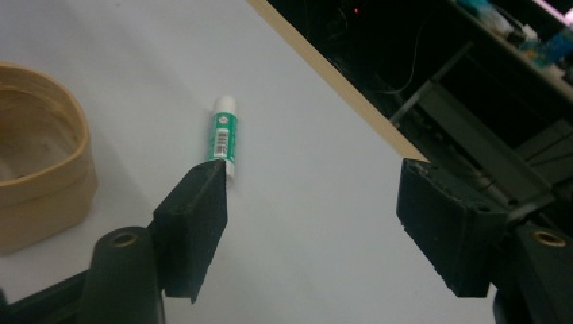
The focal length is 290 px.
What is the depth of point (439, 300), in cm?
28.9
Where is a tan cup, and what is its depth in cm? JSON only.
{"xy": [49, 180], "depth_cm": 13.4}
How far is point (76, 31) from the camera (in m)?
0.290
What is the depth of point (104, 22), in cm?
31.6
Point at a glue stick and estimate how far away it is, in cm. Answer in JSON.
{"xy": [223, 131], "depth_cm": 26.3}
